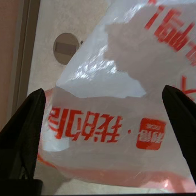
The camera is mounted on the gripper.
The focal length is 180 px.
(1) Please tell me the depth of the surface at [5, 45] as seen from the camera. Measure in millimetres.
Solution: Approximately 329 millimetres.
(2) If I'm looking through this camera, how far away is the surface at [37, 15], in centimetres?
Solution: Approximately 35.8 centimetres.
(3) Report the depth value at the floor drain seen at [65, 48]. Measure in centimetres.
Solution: Approximately 34.6 centimetres.
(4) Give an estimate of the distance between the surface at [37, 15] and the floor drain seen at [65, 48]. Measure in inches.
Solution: Approximately 3.7 inches.
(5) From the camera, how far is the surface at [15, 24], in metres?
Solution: Approximately 0.330 metres.
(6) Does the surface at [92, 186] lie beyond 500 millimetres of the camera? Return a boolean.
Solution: False
